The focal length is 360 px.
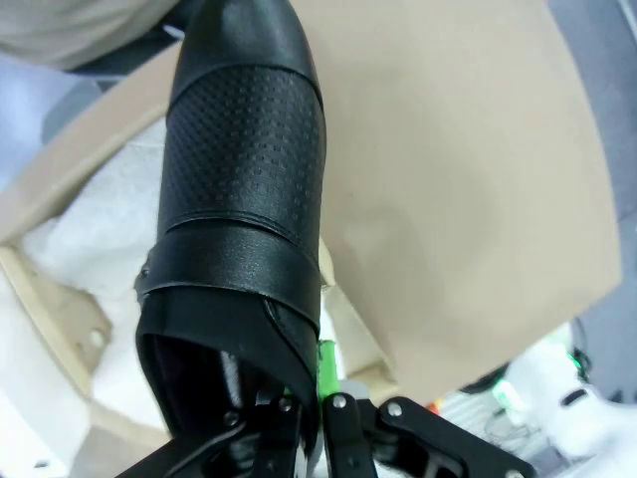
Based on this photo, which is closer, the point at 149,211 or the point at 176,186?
the point at 176,186

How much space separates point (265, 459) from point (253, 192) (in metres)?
0.079

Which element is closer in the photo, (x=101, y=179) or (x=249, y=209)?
(x=249, y=209)

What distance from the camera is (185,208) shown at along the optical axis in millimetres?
114

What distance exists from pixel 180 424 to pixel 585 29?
1512 millimetres

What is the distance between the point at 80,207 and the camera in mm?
269

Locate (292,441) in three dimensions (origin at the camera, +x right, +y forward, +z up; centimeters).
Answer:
(-0.7, 8.5, -5.1)

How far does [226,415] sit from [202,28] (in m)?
0.145

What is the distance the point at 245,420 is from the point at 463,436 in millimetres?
61

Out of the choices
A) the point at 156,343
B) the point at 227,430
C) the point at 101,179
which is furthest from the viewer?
the point at 101,179

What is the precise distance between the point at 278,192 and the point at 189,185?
0.030m

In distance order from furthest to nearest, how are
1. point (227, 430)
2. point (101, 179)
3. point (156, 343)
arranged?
1. point (101, 179)
2. point (156, 343)
3. point (227, 430)

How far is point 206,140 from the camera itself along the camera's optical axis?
0.117m

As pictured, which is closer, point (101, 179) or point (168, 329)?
point (168, 329)

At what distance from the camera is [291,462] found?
0.077 m

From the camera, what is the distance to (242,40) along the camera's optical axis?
0.402 feet

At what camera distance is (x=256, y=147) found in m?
0.118

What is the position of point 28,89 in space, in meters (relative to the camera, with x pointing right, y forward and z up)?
(-1.095, 0.961, 0.596)

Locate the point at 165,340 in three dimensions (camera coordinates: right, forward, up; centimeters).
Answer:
(-5.2, 11.4, -3.2)

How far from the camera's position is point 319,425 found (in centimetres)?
10.7

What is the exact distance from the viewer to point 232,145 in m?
0.116

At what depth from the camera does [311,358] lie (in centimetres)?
11.2

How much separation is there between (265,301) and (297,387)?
0.028m
